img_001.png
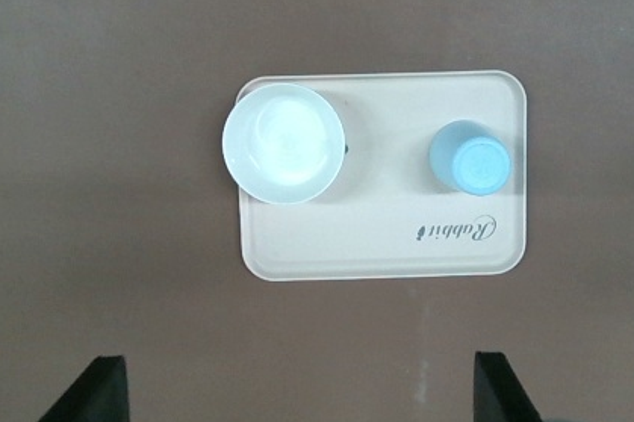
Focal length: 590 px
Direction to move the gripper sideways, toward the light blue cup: right.
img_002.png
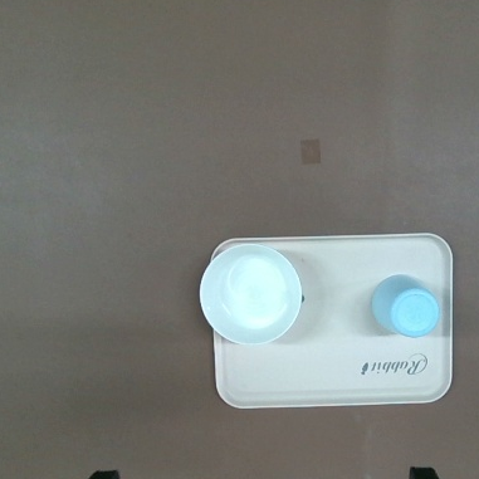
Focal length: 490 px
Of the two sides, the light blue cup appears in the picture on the right.
